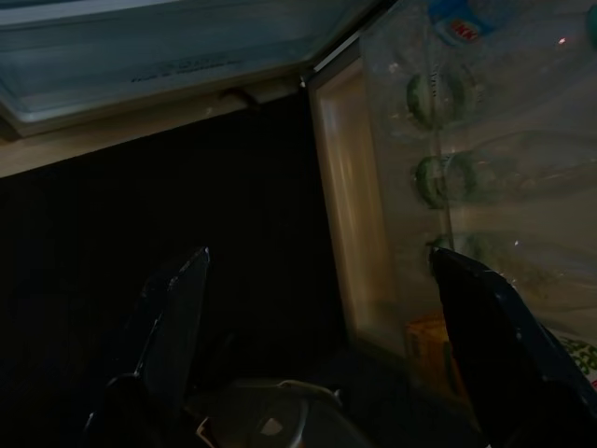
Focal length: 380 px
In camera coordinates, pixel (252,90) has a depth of 32.9in.
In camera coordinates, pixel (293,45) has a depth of 27.1in.
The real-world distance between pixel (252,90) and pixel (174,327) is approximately 32.3in.
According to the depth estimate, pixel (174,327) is 3.2in from the camera.
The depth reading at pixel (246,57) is 27.2in.
